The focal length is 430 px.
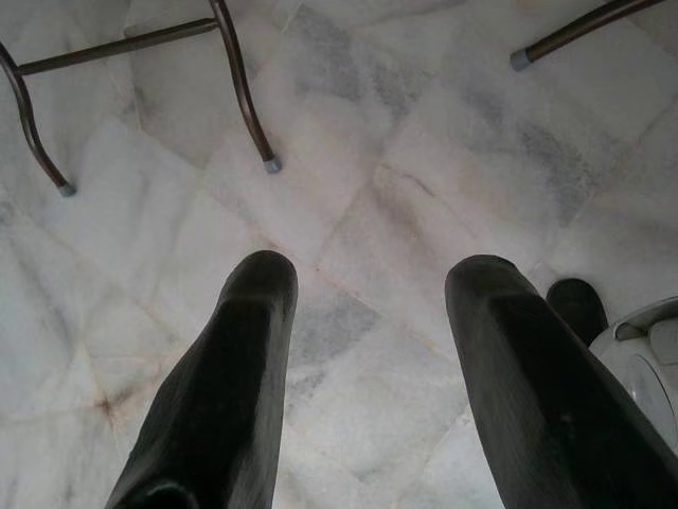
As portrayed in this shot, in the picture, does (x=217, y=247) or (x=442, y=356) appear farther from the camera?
(x=217, y=247)

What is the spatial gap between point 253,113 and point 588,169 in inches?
18.97

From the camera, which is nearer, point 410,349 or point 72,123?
point 410,349

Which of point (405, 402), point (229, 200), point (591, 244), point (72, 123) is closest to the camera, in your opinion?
point (591, 244)

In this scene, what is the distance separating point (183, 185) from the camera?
2.555ft

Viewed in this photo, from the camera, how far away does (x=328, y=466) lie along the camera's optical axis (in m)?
0.688

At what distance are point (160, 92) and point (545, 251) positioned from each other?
2.348 ft

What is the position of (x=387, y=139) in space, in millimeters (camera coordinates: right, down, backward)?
(72, -176, -665)

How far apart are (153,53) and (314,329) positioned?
23.48 inches

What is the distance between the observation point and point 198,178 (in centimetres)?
76.8

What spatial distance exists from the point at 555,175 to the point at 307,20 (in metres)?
0.457

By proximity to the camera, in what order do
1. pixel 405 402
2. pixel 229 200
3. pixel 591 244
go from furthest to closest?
1. pixel 229 200
2. pixel 405 402
3. pixel 591 244

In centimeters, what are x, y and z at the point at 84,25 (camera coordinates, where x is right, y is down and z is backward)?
(-51.5, -45.8, -86.5)

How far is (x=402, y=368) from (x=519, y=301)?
1.974ft

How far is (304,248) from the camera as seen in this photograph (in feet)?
2.305

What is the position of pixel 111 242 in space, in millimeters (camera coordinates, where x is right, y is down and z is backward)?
(-443, -22, -835)

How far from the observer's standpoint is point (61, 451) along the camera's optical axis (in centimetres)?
88.2

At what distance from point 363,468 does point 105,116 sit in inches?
31.56

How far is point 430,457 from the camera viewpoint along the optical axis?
63.7 centimetres

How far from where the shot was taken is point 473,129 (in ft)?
2.065

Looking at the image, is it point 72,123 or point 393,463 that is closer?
point 393,463

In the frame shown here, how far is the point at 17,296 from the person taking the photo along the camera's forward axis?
92.2cm

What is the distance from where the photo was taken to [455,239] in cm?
63.5
